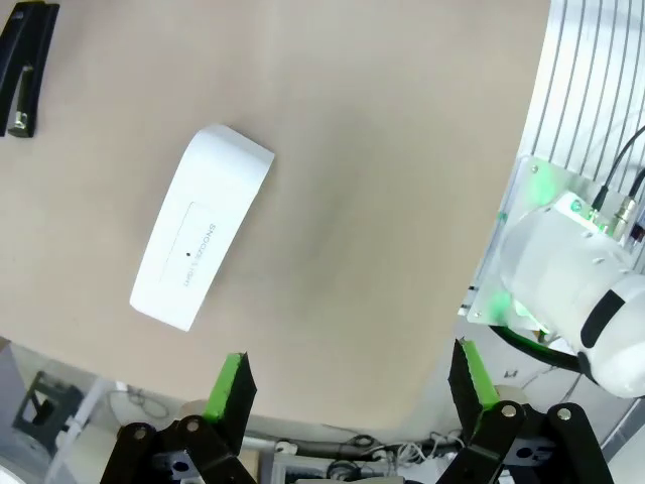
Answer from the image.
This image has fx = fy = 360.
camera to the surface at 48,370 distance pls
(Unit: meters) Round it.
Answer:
1.33 m
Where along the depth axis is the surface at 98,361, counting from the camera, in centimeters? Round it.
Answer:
34 cm
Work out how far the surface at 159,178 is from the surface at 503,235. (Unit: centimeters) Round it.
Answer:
40 cm
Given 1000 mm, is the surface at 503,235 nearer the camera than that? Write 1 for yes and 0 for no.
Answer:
1
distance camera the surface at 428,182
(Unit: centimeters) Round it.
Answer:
27 cm
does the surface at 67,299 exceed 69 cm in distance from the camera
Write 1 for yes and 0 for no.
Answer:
0
